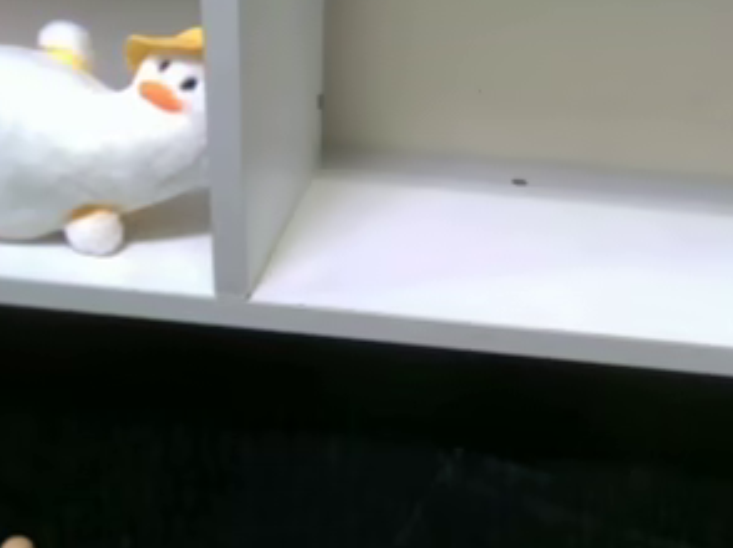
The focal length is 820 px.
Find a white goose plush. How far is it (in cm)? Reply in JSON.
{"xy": [61, 153], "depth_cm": 32.1}
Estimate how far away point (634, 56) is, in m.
0.43
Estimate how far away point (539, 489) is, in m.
0.37
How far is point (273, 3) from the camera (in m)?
0.31
